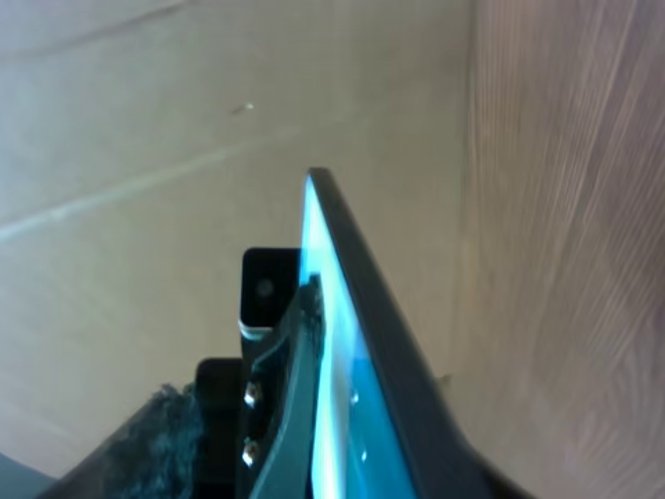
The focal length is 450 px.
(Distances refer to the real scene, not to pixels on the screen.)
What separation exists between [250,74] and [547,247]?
12.87 inches

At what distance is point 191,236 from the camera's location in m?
0.491

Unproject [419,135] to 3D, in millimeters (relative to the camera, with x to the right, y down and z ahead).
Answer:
(93, -125, 500)

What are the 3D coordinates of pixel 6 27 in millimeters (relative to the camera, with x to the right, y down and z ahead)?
(-237, -162, 305)

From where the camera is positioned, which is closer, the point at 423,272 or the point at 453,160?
the point at 453,160

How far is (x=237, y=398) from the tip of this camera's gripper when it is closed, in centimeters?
8.6

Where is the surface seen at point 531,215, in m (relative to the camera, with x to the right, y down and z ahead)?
(0.195, -0.034, 0.460)

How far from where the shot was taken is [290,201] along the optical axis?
19.79 inches

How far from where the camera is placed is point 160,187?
0.436 meters

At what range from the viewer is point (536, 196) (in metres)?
0.436

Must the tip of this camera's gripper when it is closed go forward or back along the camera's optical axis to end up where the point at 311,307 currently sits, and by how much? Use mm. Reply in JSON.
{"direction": "forward", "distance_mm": 25}

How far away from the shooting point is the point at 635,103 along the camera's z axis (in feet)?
0.982

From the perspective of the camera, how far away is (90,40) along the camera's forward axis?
1.083ft

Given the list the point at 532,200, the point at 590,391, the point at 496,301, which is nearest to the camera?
the point at 532,200

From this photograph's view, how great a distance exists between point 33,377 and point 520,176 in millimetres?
639

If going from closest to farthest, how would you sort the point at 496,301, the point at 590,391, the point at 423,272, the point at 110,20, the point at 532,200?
1. the point at 110,20
2. the point at 532,200
3. the point at 590,391
4. the point at 496,301
5. the point at 423,272

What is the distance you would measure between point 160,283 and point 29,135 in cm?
22.0

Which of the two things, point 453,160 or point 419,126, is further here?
point 453,160

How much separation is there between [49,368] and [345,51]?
53.5 centimetres

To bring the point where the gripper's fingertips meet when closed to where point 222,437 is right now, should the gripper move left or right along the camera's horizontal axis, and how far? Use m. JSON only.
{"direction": "left", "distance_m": 0.034}

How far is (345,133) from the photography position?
46.7cm

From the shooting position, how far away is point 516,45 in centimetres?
37.9

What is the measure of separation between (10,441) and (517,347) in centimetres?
75.7

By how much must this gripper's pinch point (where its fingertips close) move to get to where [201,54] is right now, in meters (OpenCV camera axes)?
(-0.101, -0.197, 0.271)

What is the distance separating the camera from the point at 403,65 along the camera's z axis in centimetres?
43.5

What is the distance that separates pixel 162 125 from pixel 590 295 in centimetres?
41.5
